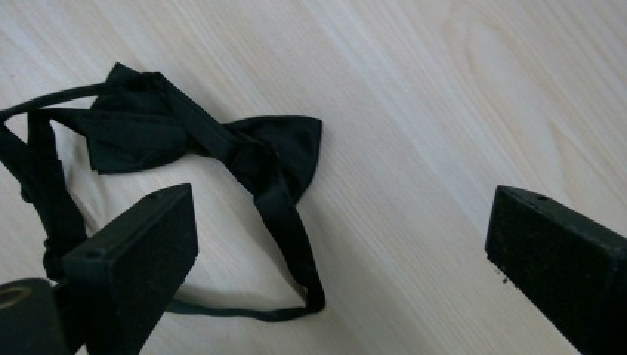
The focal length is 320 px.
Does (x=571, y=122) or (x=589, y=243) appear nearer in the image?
(x=589, y=243)

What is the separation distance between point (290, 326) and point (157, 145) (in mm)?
104

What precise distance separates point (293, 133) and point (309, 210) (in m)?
0.04

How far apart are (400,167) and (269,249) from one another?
0.248 feet

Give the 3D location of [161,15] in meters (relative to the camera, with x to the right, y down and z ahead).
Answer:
(-0.073, -0.078, 0.153)

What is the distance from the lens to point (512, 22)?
0.17 meters

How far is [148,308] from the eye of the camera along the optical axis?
6.8cm

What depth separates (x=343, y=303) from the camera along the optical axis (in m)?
0.16

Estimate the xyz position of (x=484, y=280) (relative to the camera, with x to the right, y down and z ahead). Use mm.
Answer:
(88, 53, 164)

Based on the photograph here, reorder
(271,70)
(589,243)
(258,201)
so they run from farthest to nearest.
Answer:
1. (271,70)
2. (258,201)
3. (589,243)

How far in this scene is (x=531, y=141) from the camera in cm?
17.1

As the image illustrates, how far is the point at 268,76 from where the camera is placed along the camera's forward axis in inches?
6.19

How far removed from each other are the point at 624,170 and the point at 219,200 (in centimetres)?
21.8

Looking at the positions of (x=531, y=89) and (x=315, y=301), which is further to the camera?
(x=531, y=89)

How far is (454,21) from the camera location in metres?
0.17

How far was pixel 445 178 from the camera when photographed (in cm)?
16.4

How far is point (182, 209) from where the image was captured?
0.08 meters
